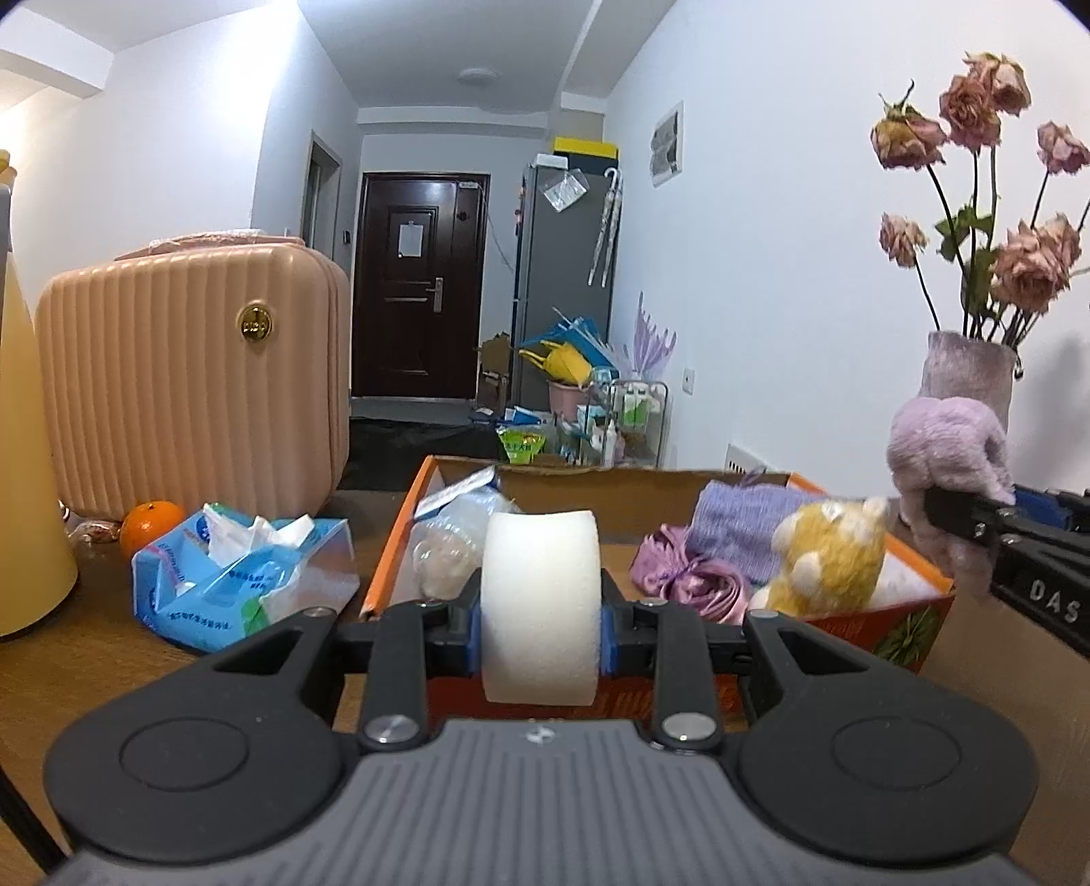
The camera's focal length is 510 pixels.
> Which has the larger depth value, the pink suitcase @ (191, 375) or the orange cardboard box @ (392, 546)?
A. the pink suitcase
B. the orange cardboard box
A. the pink suitcase
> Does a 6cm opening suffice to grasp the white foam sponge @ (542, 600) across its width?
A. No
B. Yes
B. Yes
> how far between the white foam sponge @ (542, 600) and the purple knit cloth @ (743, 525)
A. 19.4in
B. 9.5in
B. 9.5in
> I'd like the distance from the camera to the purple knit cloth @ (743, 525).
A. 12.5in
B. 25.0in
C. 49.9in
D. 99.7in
A. 12.5in
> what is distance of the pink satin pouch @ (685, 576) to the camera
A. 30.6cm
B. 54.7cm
A. 30.6cm
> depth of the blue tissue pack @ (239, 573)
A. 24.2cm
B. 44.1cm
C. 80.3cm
A. 24.2cm
